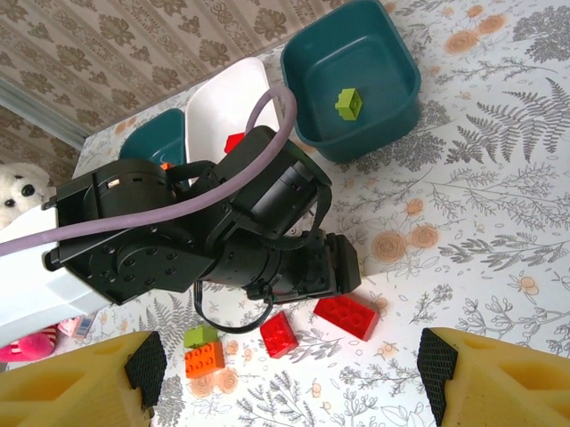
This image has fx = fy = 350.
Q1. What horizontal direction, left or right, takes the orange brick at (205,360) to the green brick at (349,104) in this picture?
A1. Right

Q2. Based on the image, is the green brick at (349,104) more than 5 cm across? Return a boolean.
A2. False

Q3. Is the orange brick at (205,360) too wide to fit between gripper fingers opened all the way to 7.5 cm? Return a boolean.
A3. False

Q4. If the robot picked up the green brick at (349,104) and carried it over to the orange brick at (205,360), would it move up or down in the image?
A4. Down

